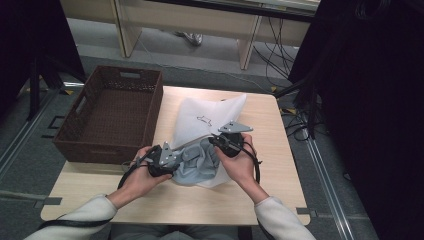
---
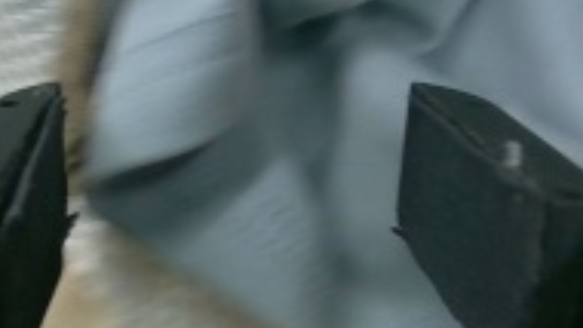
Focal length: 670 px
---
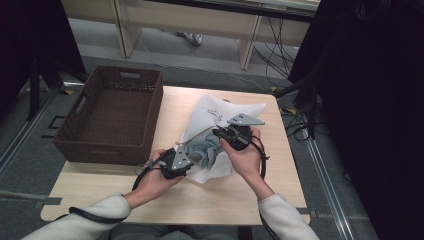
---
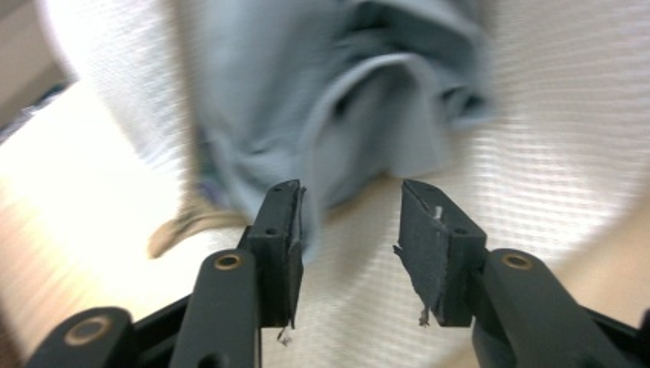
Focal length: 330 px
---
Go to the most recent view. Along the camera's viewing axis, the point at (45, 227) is 23.6 centimetres out.
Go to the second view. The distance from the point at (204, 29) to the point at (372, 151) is 3.7 centimetres.
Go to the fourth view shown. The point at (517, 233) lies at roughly 13.7 centimetres from the camera.
